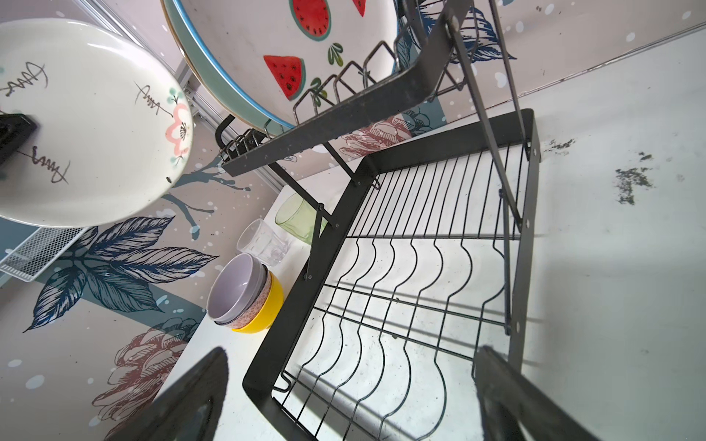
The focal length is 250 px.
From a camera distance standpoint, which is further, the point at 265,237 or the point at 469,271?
the point at 265,237

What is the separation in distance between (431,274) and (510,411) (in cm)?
24.3

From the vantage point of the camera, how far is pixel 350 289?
0.36 m

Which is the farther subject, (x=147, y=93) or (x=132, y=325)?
(x=132, y=325)

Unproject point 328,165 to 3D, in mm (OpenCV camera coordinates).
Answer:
(-74, -154, 794)

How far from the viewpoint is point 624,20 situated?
0.35 m

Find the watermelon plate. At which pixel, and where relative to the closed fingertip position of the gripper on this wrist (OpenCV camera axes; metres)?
(267, 46), offset (-0.061, -0.169, 0.088)

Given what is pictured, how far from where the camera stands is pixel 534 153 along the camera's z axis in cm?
28.2

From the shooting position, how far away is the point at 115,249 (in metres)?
0.61

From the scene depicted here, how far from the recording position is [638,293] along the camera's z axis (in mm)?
202

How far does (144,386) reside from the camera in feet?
2.03

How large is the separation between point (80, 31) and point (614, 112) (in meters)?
0.61

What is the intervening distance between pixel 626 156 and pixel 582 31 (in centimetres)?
23.1

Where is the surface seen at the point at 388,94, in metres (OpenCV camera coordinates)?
(0.019, -0.059, 0.127)

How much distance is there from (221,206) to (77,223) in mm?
585

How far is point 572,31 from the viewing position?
37.9cm

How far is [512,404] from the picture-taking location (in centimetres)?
7.1

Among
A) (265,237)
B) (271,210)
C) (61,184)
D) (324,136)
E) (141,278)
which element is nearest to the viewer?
(324,136)
